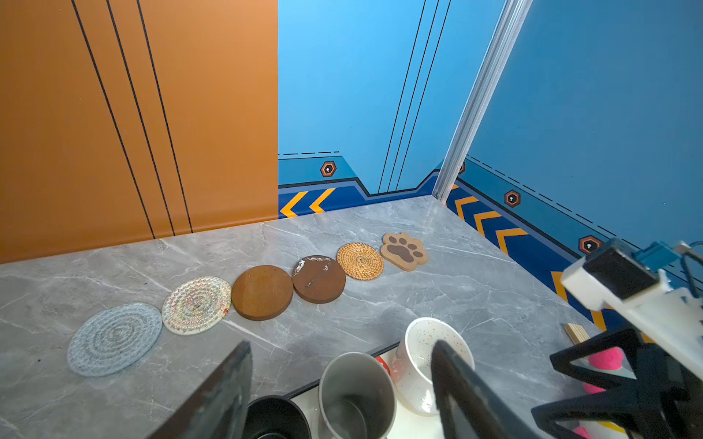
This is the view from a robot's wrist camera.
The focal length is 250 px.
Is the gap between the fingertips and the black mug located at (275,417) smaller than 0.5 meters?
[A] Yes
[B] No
A
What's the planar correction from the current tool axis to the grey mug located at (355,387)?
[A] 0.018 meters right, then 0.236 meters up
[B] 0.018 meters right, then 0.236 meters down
B
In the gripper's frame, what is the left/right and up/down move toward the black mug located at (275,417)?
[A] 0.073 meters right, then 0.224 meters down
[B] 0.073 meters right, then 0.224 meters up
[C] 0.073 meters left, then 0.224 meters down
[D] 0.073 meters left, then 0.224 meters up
C
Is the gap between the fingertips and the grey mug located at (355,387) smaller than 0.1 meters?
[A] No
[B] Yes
A
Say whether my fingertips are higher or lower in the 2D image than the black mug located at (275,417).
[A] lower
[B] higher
B
